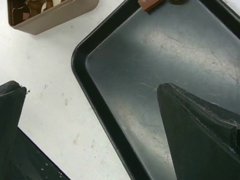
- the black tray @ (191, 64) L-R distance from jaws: 14 cm to the right
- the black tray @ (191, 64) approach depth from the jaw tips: 12 cm
